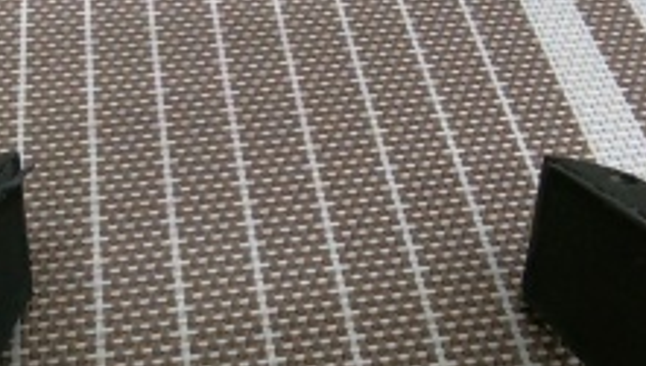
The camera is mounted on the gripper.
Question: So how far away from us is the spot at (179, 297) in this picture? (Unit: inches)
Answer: The spot at (179, 297) sits about 3.9 in away.

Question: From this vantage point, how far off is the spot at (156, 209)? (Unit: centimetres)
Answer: Looks like 10.5 cm.

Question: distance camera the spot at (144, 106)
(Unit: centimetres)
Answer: Approximately 11.3 cm.

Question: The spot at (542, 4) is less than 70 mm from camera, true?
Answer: no

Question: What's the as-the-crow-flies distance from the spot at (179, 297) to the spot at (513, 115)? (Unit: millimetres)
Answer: The distance is about 70 mm.

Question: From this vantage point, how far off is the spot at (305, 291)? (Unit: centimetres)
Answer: 10.2 cm.

